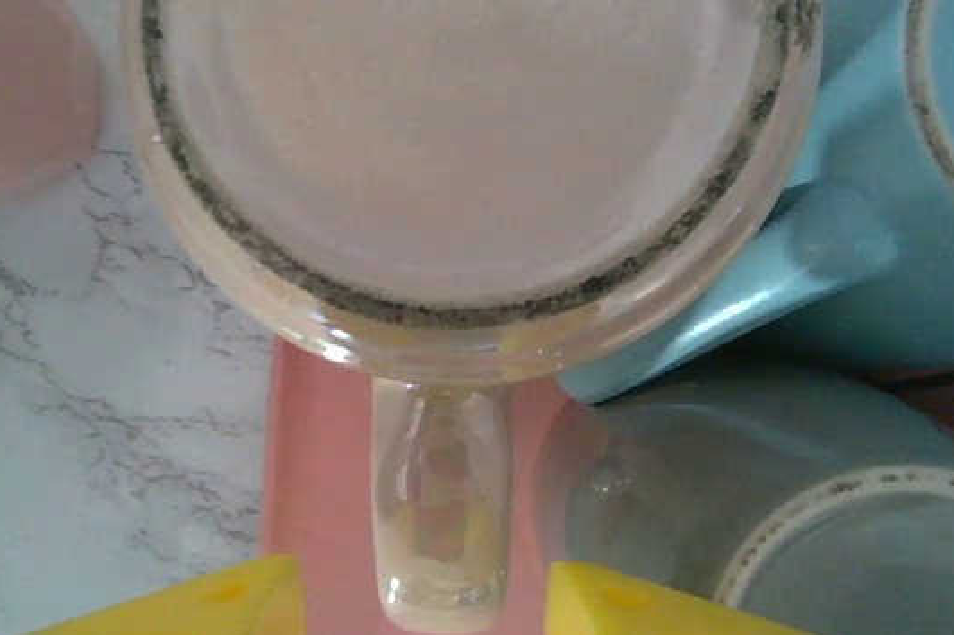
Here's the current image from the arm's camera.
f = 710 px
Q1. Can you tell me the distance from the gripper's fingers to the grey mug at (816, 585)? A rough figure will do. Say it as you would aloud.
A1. five centimetres

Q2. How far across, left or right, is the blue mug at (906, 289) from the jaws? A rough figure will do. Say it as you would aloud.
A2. right by seven centimetres

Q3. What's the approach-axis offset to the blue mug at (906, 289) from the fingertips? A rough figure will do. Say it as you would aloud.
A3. two centimetres

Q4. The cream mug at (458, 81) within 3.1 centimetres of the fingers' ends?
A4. no

